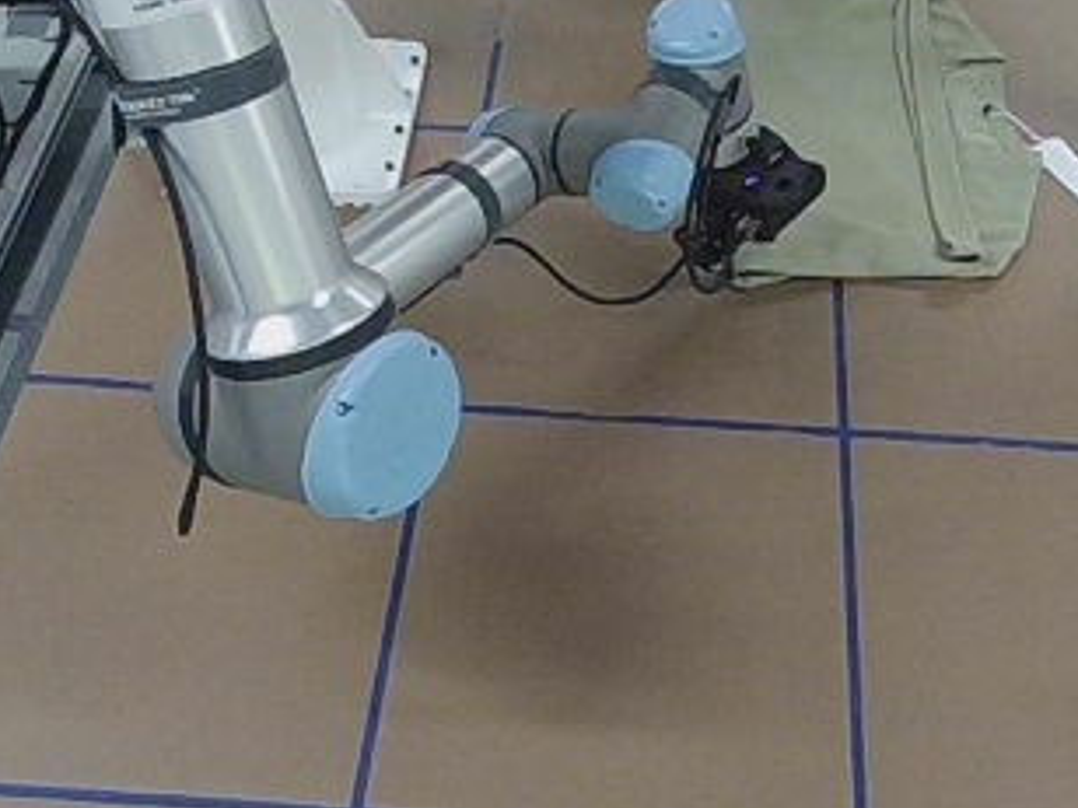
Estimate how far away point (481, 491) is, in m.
1.19
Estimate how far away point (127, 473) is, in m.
1.20
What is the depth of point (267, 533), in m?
1.16
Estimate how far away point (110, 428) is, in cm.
123.4
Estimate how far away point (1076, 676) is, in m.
1.09
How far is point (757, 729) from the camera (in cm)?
106.3
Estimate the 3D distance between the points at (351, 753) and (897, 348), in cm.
66.0
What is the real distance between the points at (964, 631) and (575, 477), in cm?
37.3
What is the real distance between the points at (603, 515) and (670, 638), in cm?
13.7
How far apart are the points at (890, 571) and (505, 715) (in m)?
0.36
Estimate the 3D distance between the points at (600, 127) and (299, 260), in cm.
39.6
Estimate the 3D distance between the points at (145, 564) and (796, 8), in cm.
101.0
